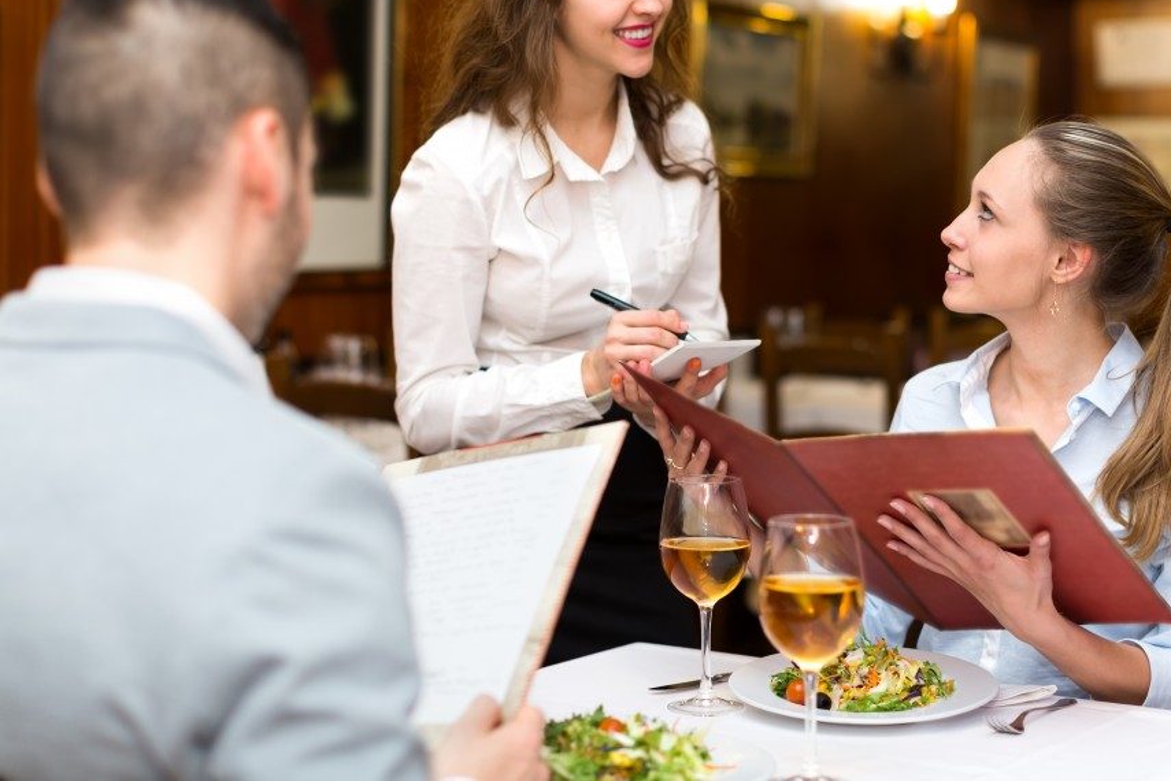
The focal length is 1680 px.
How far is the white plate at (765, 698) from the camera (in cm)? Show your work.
Edge pixels: (729, 692), (998, 682)
True span across the line of sight ≈ 26.8 cm
Span in pixels = √((998 - 729)² + (692 - 682)²) = 269 px
Distance = focal length · true span / span in pixels = 1680 · 26.8 / 269 = 167.4 cm
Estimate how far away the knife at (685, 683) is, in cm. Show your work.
Edge pixels: (651, 692), (731, 675)
True span across the line of sight ≈ 8.6 cm
Span in pixels = √((731 - 651)² + (692 - 675)²) = 82 px
Distance = focal length · true span / span in pixels = 1680 · 8.6 / 82 = 176.2 cm
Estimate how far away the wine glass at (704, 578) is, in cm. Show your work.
Edge pixels: (706, 475), (706, 716)
True span across the line of sight ≈ 24.0 cm
Span in pixels = 716 - 475 = 241 px
Distance = focal length · true span / span in pixels = 1680 · 24.0 / 241 = 167.3 cm
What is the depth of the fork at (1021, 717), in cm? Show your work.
Edge pixels: (989, 725), (1077, 701)
True span across the line of sight ≈ 8.8 cm
Span in pixels = √((1077 - 989)² + (725 - 701)²) = 91 px
Distance = focal length · true span / span in pixels = 1680 · 8.8 / 91 = 162.5 cm
